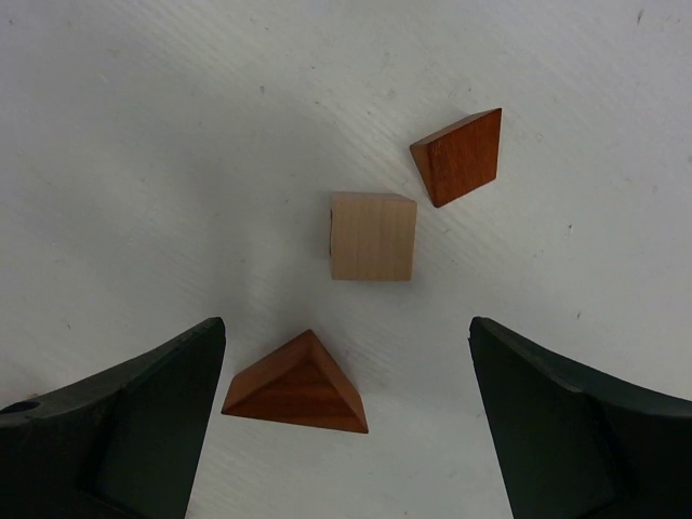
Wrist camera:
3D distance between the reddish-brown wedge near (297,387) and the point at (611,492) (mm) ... 115
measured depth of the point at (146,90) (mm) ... 160
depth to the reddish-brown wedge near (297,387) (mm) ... 164
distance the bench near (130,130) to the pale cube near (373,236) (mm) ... 103
